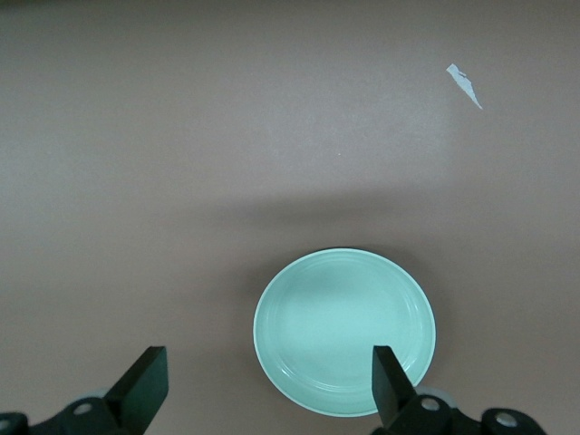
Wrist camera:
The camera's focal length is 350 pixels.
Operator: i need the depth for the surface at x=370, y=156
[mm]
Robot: around 374 mm
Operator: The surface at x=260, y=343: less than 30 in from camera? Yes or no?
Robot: yes
